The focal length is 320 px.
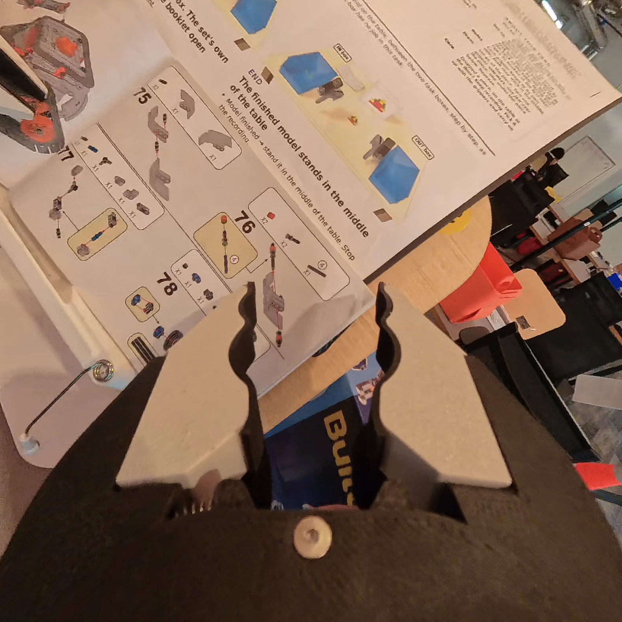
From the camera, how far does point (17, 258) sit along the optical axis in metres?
0.17

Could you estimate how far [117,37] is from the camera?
0.18m

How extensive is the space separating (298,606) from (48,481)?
5.2cm

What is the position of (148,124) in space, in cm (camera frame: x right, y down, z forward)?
(-9.3, -10.6, 18.7)

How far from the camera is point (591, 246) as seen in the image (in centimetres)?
313.8

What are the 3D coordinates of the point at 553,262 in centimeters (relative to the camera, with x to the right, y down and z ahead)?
(266.9, -53.4, 348.0)

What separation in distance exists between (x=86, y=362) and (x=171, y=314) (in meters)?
0.05

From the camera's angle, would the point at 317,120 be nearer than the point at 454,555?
No

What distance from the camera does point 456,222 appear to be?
0.18 metres

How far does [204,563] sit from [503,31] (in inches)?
12.40

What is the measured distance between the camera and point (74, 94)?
18.4 cm

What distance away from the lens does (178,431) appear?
0.07 metres

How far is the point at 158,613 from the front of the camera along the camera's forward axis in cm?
4.1

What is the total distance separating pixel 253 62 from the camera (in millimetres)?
191

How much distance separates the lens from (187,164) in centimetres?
18.4

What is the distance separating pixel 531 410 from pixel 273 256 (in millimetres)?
1152

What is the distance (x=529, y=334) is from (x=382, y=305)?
6.240 ft

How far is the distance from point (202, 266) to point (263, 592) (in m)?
0.16

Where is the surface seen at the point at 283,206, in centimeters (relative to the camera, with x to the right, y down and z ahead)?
(-1.5, -5.8, 18.0)

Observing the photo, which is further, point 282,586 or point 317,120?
point 317,120
